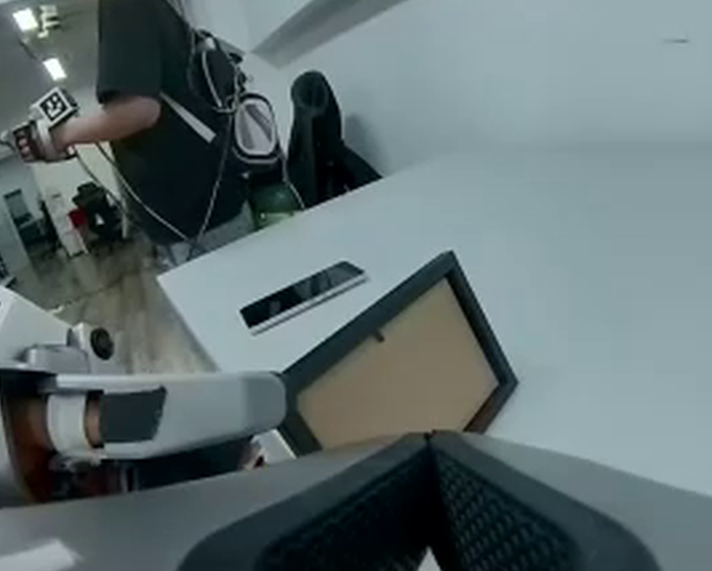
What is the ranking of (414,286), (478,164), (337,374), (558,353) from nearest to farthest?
(337,374) → (414,286) → (558,353) → (478,164)

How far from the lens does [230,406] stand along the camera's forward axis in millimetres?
169

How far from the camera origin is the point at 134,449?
0.520ft

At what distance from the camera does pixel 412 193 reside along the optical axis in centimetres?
87.7

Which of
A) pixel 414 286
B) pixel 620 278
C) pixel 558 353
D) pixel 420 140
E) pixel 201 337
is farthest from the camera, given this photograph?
pixel 420 140

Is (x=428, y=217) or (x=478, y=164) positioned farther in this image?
(x=478, y=164)

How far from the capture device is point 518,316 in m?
0.356

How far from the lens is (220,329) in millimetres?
531

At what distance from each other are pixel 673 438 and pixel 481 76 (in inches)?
50.02

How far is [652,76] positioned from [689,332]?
848 millimetres

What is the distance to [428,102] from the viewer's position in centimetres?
143.4

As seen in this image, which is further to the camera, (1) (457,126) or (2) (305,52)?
(2) (305,52)

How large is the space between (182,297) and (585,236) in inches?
24.88

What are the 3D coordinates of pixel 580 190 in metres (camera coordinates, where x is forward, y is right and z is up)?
(0.590, 0.371, 0.156)

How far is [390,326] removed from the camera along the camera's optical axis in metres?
0.230

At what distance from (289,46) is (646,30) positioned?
6.470 ft

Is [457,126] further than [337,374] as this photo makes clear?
Yes

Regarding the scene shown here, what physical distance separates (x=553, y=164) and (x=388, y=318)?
0.746 metres

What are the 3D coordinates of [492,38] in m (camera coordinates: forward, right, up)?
(1.063, 0.401, 0.770)

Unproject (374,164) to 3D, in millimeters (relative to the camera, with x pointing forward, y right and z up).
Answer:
(1931, 81, 596)

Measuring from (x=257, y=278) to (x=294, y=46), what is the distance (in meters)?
1.971

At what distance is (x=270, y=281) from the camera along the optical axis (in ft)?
2.059

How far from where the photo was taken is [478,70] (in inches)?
45.93
